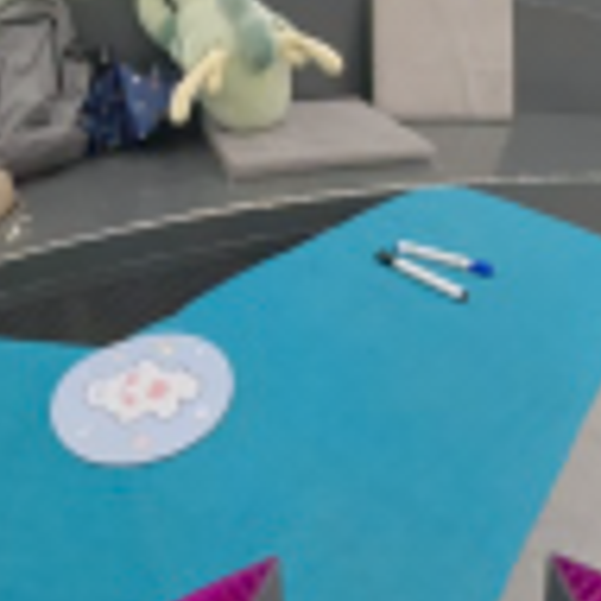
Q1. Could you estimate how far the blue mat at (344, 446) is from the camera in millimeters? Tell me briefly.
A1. Roughly 490 millimeters from the viewpoint.

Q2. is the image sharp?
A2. No, it's low-resolution and blurry, so fine details are lost.

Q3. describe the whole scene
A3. Two white markers, one with a blue cap and one with a black cap, and a round pale-blue disc with a white cartoon design lie on a blue surface. Behind it is a grey bench or ledge with a pale green plush toy, a grey bag, a dark blue item and flat grey panels. Two magenta and grey gripper tips show at the bottom edge.

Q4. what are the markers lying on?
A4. They're lying on a flat, bright blue surface that looks like a mat or tabletop.

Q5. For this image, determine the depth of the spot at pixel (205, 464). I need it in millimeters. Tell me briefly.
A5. 473 millimeters, roughly.

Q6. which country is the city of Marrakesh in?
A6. Morocco

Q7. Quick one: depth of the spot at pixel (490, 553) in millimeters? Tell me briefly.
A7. The depth is 387 millimeters.

